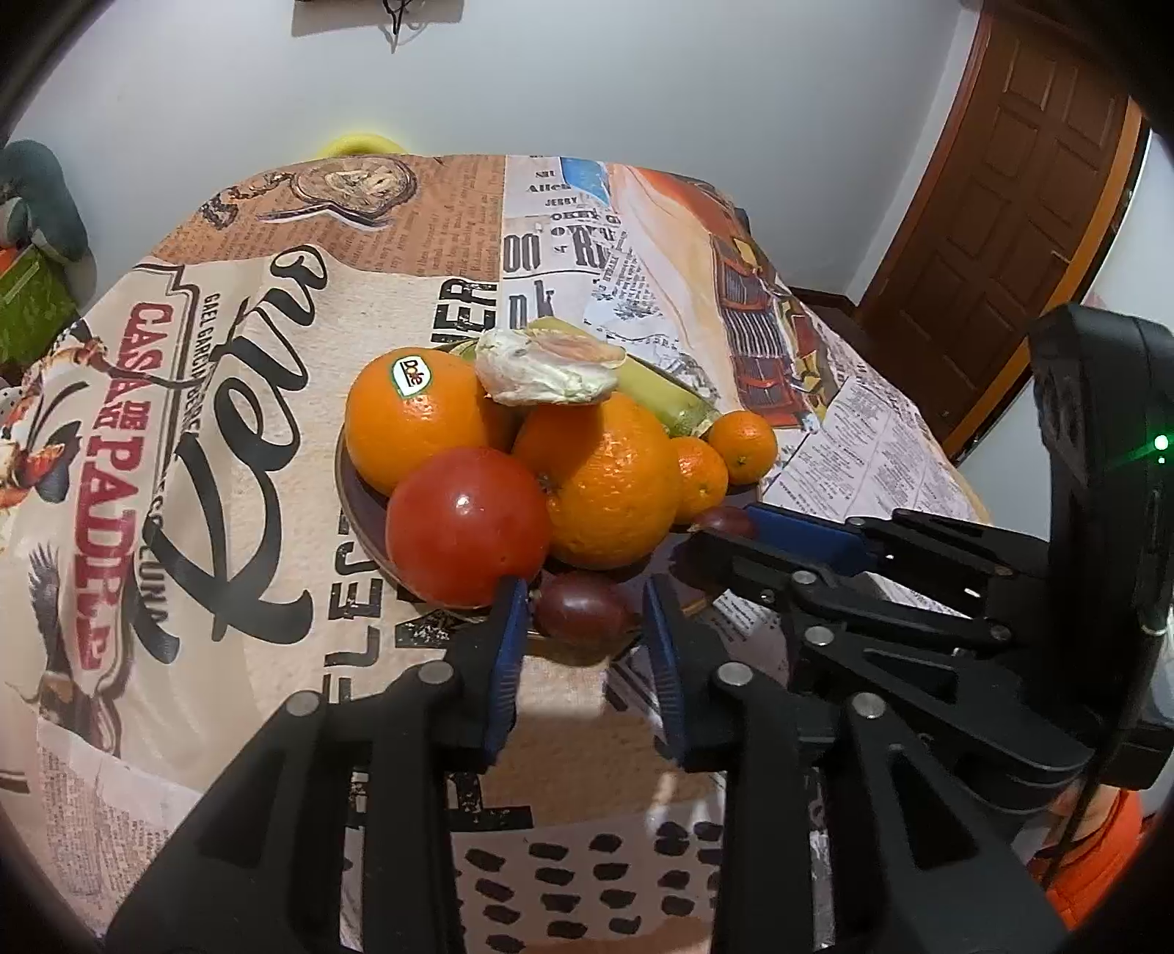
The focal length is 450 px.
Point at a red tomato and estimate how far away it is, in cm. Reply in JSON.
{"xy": [467, 518], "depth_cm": 11.4}
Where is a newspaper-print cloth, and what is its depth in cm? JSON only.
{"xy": [250, 594], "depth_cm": 13.5}
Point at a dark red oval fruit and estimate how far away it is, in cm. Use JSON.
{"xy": [580, 607], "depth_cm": 12.0}
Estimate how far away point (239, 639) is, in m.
0.123
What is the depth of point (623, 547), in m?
0.144
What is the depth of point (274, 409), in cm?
19.2
